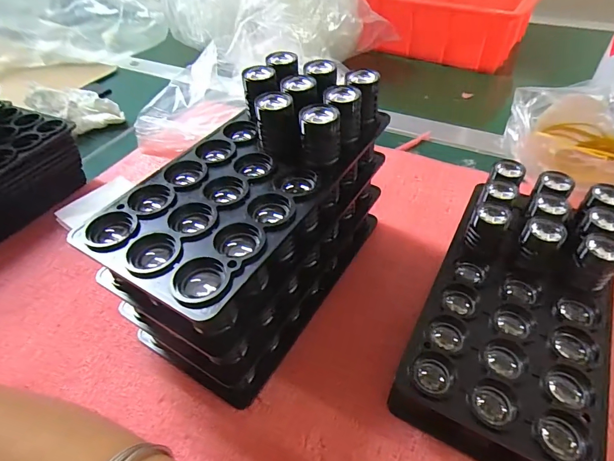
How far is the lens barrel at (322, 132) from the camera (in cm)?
22.4
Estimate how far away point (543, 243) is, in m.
0.24
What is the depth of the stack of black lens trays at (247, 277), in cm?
27.0
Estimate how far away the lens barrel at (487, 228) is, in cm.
26.3
